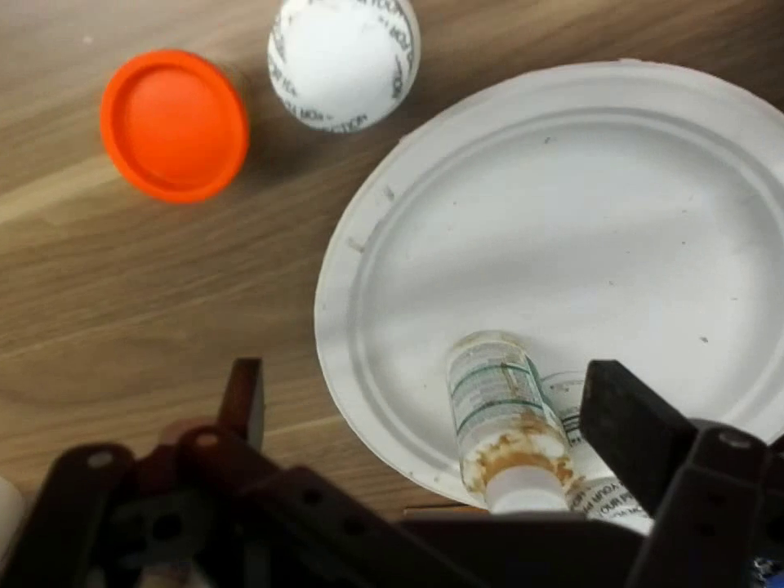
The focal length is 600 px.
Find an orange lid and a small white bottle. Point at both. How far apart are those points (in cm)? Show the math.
Orange lid: at (173, 117), depth ≈ 20.4 cm
Small white bottle: at (514, 458), depth ≈ 21.6 cm
Difference across the image ≈ 16.9 cm
Depth difference = 21.6 - 20.4 = 1.2 cm
Total distance = √(difference across the image² + depth difference²) = √(16.9² + 1.2²) = 16.9 cm
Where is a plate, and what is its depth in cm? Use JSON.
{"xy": [594, 217], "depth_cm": 25.3}
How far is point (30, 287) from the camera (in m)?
0.304
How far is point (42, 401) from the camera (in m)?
0.337
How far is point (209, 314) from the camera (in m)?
0.299
